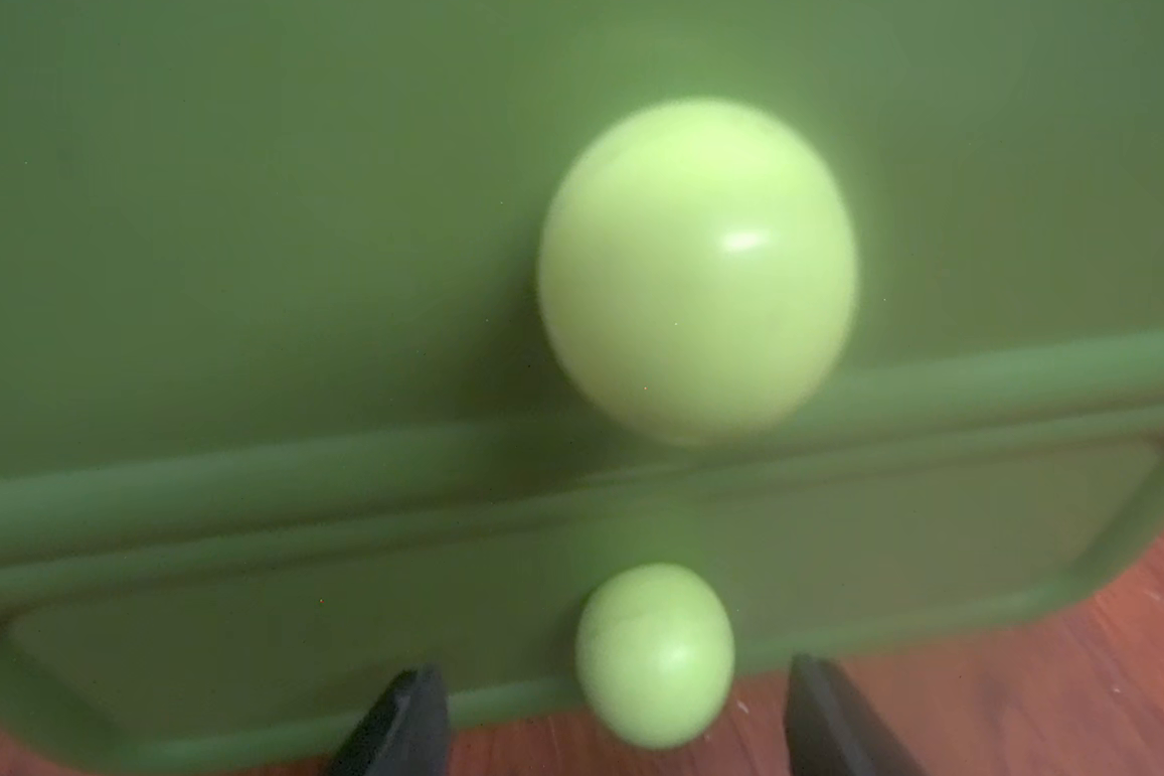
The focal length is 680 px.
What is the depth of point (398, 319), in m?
0.061
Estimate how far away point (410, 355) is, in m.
0.064
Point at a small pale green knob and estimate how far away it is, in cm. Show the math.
Pixel: (652, 634)
Opposite edges: (576, 656), (733, 656)
Size in the image = 733 - 576 = 157 px
Actual size ≈ 2.1 cm
Depth = focal length × actual size / size in the image = 680 × 2.1 / 157 = 9.1 cm
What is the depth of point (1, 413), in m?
0.061
